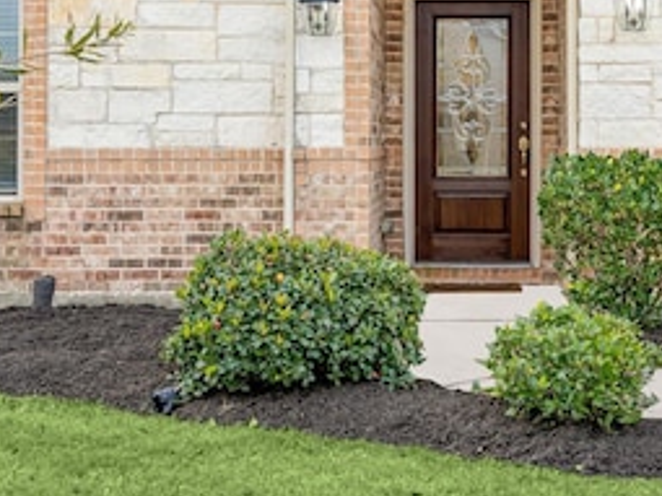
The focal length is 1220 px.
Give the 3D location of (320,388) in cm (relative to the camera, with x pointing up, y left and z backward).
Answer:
(-75, 5, -665)

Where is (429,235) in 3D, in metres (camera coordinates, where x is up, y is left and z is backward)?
(0.12, -0.94, -11.56)

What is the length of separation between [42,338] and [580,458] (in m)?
4.37

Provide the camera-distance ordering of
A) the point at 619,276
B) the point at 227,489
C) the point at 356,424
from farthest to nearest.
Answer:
the point at 619,276
the point at 356,424
the point at 227,489

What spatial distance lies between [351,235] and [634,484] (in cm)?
479

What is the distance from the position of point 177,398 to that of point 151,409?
0.15m

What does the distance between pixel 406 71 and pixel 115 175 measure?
2890mm

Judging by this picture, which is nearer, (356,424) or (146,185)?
(356,424)

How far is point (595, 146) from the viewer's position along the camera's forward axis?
883cm

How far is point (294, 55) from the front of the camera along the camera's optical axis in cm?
956

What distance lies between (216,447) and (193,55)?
187 inches

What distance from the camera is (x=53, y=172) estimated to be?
10064 millimetres

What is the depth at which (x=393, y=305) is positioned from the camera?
6773 millimetres

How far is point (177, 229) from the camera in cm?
1005

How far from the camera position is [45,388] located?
7.20 meters

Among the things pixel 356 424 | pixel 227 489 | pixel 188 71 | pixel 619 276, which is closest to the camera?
pixel 227 489

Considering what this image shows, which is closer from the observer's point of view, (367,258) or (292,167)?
(367,258)

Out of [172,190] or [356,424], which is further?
[172,190]

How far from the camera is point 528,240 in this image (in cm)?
1140

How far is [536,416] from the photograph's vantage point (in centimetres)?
593

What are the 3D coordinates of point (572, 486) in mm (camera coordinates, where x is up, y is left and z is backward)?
(-993, -1006, -5081)

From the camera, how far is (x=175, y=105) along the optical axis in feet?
32.6

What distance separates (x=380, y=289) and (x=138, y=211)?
3.77m
